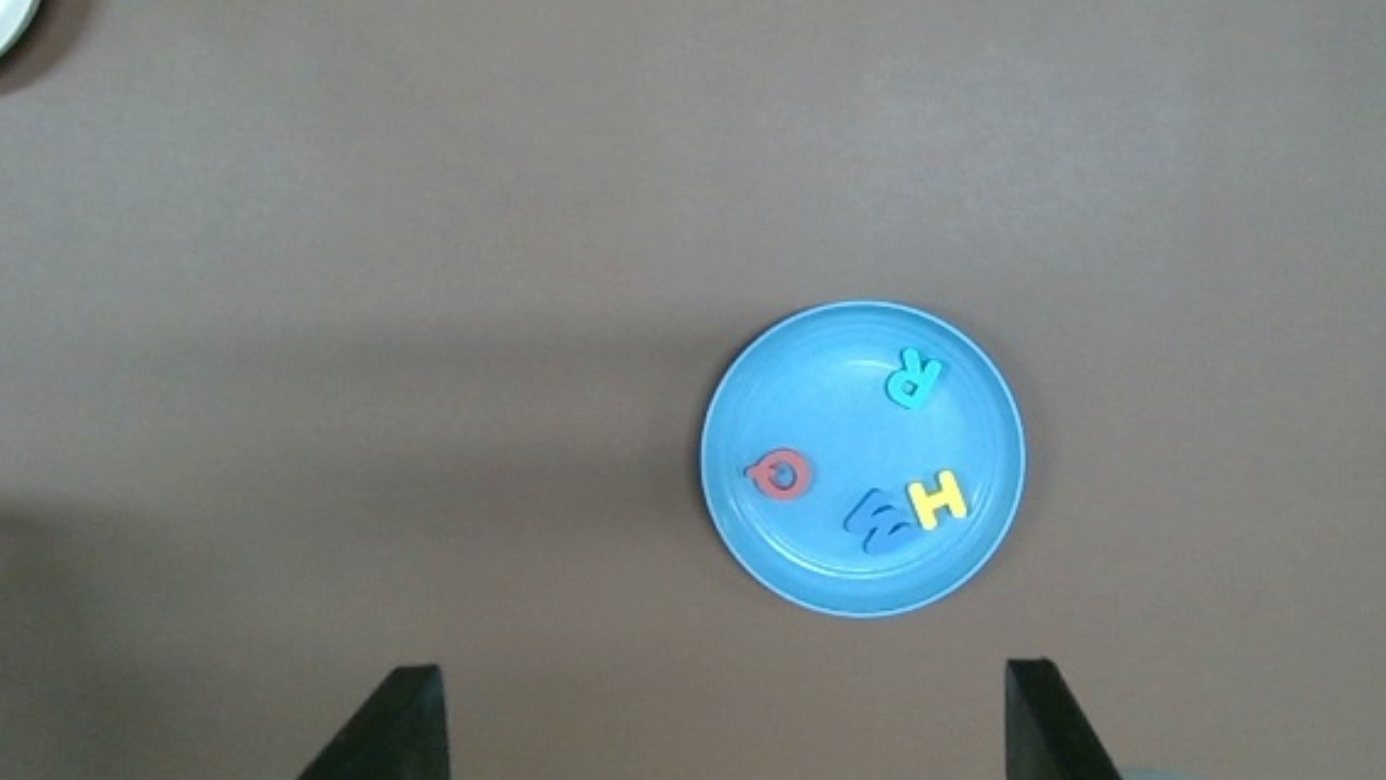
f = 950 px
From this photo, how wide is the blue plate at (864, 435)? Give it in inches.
7.7 inches.

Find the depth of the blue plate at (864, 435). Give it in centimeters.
59.7 centimeters.

